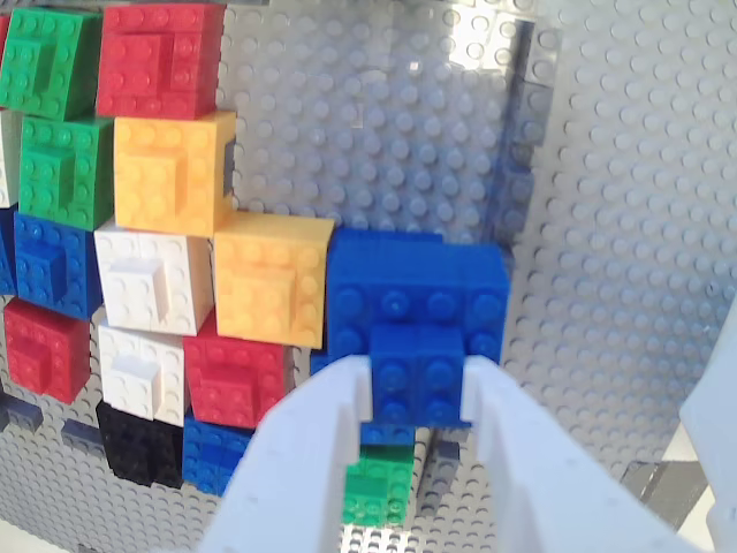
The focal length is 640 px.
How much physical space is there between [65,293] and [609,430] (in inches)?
7.89

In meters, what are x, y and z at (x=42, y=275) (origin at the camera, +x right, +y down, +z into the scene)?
(-0.112, 0.007, 0.164)

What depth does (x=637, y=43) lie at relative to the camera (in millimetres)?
166

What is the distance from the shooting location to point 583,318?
201 millimetres

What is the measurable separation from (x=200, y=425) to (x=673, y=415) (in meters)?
0.173

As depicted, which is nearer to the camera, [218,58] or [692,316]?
[218,58]

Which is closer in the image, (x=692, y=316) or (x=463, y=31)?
(x=463, y=31)

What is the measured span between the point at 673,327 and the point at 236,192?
0.152 meters

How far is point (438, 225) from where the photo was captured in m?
0.191

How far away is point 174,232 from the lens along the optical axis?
16.8 centimetres

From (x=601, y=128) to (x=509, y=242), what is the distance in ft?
0.147

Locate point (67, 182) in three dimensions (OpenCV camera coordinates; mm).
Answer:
(-101, -21, 162)

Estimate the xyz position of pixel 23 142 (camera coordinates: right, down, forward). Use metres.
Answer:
(-0.121, -0.035, 0.161)

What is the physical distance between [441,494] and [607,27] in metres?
0.169

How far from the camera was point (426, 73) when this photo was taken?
17.5 centimetres

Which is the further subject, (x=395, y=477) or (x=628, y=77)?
(x=395, y=477)

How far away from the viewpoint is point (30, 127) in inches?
6.21

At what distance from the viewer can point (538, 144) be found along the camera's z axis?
16.1cm

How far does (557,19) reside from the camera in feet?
0.519

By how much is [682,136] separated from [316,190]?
0.377 feet

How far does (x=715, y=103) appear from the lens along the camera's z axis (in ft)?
0.562
